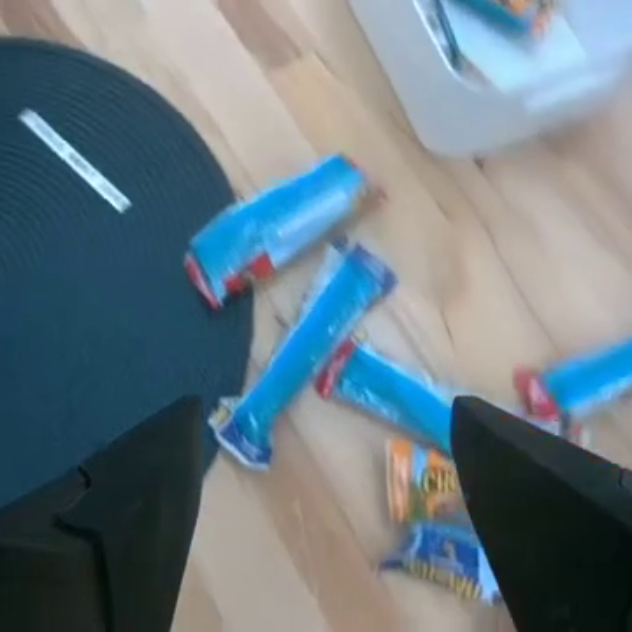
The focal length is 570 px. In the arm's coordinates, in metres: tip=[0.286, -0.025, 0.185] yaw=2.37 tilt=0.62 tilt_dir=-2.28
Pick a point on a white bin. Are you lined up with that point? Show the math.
White bin: pixel (471, 120)
Where the gripper would land if lowered vertically: (313, 452)
Gap right in the image ~ 0.084 m
Gap up in the image ~ 0.166 m
Image right, in the arm's axes = (cos(yaw), sin(yaw)) = (cos(2.37), sin(2.37)) = (-0.717, 0.697)
Image up, in the arm's axes = (-sin(yaw), cos(yaw)) = (-0.697, -0.717)
Move = gap right * image right + gap up * image up = 0.084 * (-0.717, 0.697) + 0.166 * (-0.697, -0.717) = (-0.176, -0.060) m
New position = tip + move = (0.286, -0.025) + (-0.176, -0.060) = (0.110, -0.085) m
Distance to move = sqrt((-0.176)**2 + (-0.060)**2) = 0.186 m
Lined up (within 0.02 m)? 0.186 >= 0.02, so no
